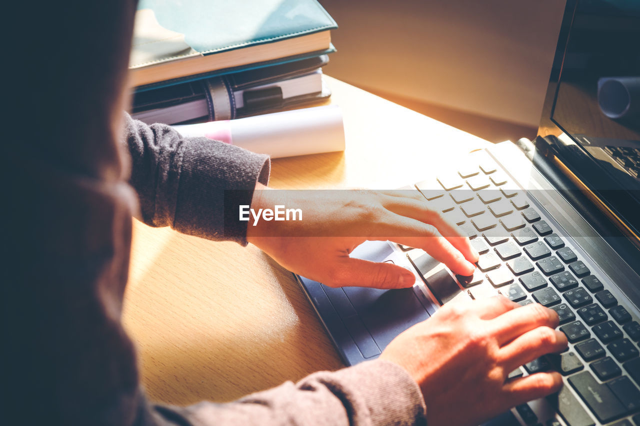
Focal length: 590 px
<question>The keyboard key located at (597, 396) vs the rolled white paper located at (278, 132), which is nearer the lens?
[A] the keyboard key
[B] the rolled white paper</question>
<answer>A</answer>
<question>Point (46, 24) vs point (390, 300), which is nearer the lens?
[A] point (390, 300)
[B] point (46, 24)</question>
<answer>B</answer>
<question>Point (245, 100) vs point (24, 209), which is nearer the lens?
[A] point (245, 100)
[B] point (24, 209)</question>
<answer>B</answer>
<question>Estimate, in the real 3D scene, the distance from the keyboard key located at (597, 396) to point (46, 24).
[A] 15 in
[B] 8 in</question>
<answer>A</answer>
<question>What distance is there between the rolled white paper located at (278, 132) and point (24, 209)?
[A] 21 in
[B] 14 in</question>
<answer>B</answer>
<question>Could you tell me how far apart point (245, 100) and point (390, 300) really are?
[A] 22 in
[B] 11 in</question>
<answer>B</answer>
